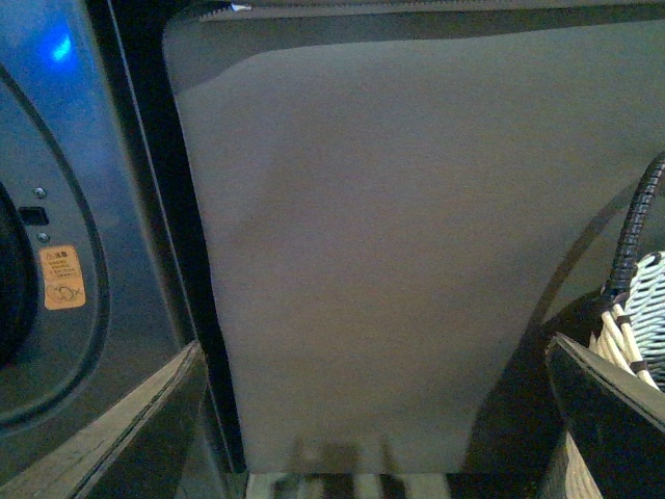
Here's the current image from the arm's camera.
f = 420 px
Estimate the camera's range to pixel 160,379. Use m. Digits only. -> 0.083
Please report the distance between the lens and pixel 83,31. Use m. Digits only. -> 0.251
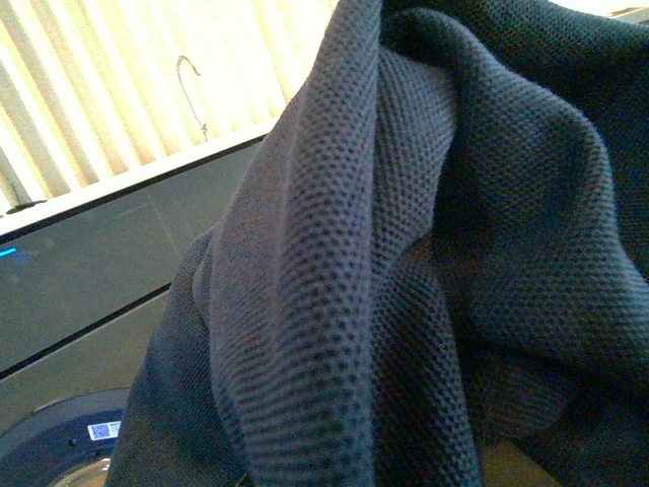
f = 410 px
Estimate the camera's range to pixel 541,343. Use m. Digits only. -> 0.061
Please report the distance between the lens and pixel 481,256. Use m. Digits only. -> 0.068
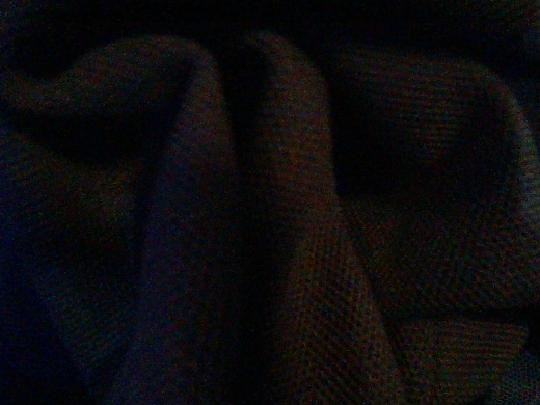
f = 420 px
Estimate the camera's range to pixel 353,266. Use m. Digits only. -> 0.058
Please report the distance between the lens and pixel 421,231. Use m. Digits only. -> 0.063
